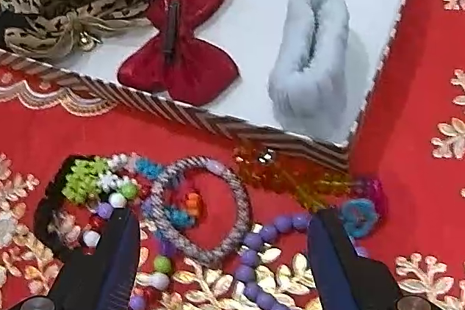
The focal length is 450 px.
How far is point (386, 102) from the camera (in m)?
0.251
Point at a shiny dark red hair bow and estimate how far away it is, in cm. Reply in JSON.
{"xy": [181, 64], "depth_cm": 29.0}
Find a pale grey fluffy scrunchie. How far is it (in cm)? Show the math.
Position in the image: (308, 80)
Edges: (277, 59), (344, 62)
Apparent span = sqrt((344 - 277)^2 + (62 - 59)^2) = 67 px
True span ≈ 3.4 cm
Depth = focal length * true span / apparent span = 450 * 3.4 / 67 = 22.8 cm
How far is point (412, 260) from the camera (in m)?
0.203
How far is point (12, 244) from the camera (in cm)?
27.9
